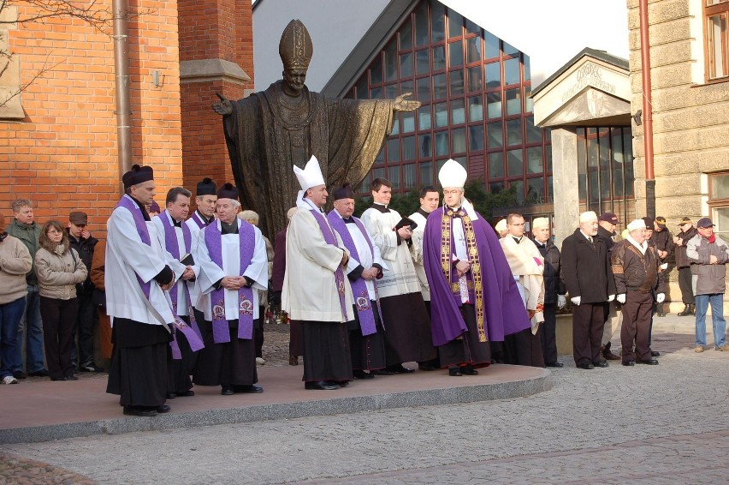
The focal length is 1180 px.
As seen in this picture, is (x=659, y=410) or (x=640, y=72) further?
(x=640, y=72)

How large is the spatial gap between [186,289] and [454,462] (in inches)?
155

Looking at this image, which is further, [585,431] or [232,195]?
[232,195]

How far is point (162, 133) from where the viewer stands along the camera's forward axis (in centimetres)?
1498

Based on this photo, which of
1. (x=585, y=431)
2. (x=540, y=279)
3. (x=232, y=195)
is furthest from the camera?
(x=540, y=279)

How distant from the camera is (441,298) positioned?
37.6 feet

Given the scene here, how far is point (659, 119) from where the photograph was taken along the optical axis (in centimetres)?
2234

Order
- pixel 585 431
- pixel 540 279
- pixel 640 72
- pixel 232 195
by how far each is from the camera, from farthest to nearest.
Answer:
pixel 640 72 > pixel 540 279 > pixel 232 195 > pixel 585 431

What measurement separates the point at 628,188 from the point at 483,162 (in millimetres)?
11324

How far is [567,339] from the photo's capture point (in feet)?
48.8

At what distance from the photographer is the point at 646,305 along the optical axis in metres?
13.5

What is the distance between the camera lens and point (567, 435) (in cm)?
829

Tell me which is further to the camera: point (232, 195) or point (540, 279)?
point (540, 279)

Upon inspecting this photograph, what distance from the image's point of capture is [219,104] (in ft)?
47.1

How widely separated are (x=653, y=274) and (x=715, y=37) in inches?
379

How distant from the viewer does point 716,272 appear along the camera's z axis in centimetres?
1512

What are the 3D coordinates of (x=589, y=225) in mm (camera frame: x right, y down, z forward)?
(2508, -186, 13211)

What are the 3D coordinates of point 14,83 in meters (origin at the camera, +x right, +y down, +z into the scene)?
(-4.05, -1.84, 13.70)

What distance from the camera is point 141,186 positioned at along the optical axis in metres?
9.49

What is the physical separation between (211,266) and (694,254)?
24.2 feet

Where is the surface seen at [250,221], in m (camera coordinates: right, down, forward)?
(-1.30, -0.24, 13.42)

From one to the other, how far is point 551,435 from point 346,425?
1.60 metres

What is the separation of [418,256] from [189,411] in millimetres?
3803
